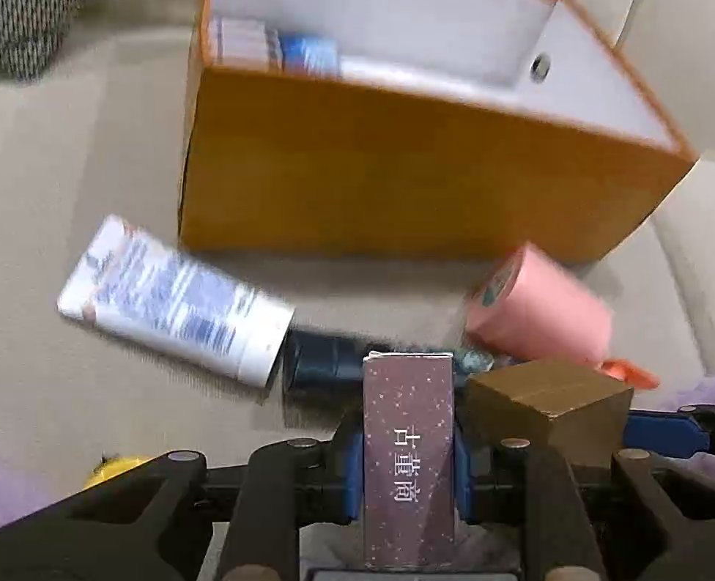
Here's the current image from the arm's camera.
Q1. quick q: point [180, 545] under 0.2 m from the cam? Reply YES or NO.
A1. YES.

Q2. Is point [685, 239] or point [179, 124] the nearer one?
A2. The closer one is point [179, 124].

Q3. whats closer to the camera point [21, 459] or point [91, 63]
A3. Looks like point [21, 459].

Q4. Next, the distance between point [179, 124] and point [544, 515]. In m, please.
A4. Straight line: 0.308 m.

Q5. Tell me the distance from the camera to point [544, 515]. In m, please.
A5. The camera is 0.073 m from point [544, 515].

Q6. What distance is there between point [180, 545] and point [685, 239] (m)?
A6. It comes to 0.495 m.

Q7. Can you tell how far point [115, 43] is from the camera (m)?
A7. Its depth is about 0.338 m.

